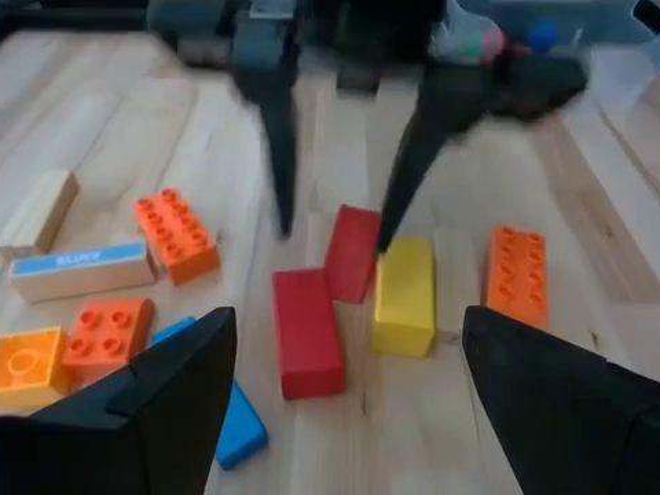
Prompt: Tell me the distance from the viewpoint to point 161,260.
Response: about 26.1cm

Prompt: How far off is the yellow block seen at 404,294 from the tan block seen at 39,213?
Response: about 24.1cm

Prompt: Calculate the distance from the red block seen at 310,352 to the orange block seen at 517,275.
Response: about 12.9cm

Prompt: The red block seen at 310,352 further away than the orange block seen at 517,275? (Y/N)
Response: N

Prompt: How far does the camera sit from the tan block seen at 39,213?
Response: about 28.3cm

